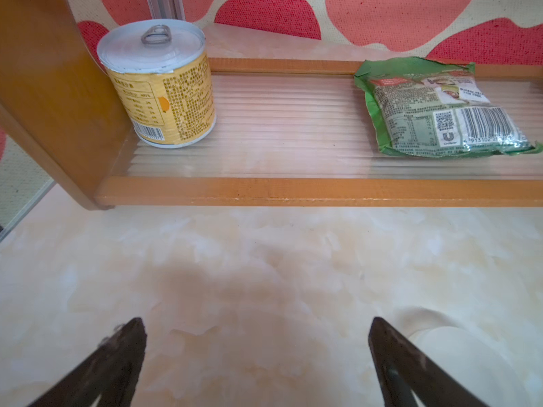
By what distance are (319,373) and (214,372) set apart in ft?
0.193

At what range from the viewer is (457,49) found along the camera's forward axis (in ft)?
1.127

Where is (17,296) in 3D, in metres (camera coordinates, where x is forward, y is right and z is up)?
(0.136, -0.161, -0.056)

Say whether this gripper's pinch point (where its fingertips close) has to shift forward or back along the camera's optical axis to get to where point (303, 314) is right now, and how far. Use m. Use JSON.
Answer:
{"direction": "forward", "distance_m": 0.050}

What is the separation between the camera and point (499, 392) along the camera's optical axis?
135 millimetres

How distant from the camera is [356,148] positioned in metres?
0.219

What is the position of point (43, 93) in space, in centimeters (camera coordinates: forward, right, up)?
(11.5, -12.3, 5.6)

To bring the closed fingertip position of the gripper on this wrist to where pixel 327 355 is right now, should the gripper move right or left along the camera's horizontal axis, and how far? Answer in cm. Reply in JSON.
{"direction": "right", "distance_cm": 3.8}

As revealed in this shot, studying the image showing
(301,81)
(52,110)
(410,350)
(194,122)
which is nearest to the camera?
(410,350)

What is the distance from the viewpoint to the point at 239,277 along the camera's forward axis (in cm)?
15.4

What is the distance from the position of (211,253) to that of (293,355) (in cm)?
7.9

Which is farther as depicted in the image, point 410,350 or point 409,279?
point 409,279

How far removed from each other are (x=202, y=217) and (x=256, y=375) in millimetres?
103

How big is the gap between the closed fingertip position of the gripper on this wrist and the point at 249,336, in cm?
4.9

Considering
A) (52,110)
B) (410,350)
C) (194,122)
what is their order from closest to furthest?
(410,350)
(52,110)
(194,122)

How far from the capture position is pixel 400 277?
16.4cm

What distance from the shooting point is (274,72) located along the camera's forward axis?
0.271 meters

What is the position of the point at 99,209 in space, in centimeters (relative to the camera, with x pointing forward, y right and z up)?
(15.9, -12.5, -0.4)

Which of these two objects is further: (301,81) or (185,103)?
(301,81)

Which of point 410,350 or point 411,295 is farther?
point 411,295

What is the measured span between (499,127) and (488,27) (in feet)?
0.797

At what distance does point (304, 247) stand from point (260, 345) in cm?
6.7

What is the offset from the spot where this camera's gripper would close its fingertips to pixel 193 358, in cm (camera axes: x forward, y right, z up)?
(3.2, -3.9, -3.4)

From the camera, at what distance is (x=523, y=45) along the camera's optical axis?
0.330 metres

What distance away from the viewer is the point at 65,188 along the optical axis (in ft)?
0.446

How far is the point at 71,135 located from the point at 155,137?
0.193 ft

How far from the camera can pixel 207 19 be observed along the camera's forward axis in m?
0.359
